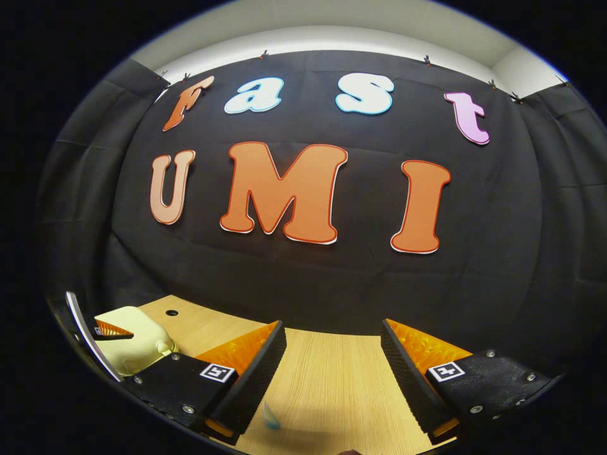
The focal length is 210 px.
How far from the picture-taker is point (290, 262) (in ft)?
1.89

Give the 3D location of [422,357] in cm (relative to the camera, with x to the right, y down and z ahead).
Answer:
(6.2, 8.2, 7.5)

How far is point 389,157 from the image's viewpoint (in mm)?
495

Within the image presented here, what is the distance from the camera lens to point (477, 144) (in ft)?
1.39

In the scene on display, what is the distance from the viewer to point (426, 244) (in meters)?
0.50

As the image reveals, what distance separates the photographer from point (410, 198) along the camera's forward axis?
0.50 m

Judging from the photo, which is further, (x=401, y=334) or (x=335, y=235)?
(x=335, y=235)

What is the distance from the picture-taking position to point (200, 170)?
0.60 m

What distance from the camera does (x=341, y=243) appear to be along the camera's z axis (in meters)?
0.54

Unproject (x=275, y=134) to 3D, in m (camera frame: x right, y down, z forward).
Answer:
(-0.091, -0.316, 0.551)

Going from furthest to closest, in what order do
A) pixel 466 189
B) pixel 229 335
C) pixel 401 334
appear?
1. pixel 229 335
2. pixel 466 189
3. pixel 401 334

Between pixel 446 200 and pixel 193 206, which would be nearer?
pixel 446 200

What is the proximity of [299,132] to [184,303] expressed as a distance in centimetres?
85.2

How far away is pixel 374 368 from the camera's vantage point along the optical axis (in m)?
0.42

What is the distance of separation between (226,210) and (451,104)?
2.779ft

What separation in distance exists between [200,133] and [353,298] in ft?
2.75

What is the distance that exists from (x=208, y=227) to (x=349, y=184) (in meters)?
0.46

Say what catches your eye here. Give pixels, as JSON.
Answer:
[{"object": "suitcase", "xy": [133, 338]}]
